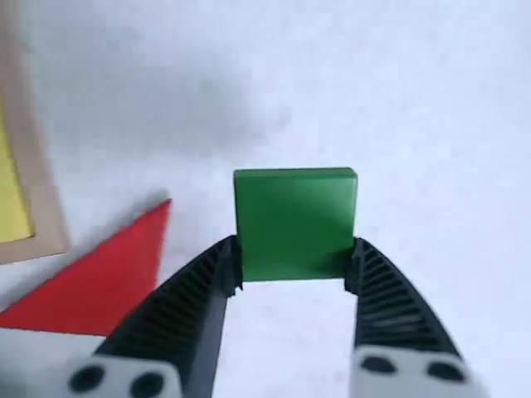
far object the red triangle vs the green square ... the red triangle
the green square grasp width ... 3.7 centimeters
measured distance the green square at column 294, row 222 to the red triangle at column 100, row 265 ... 9.3 centimeters
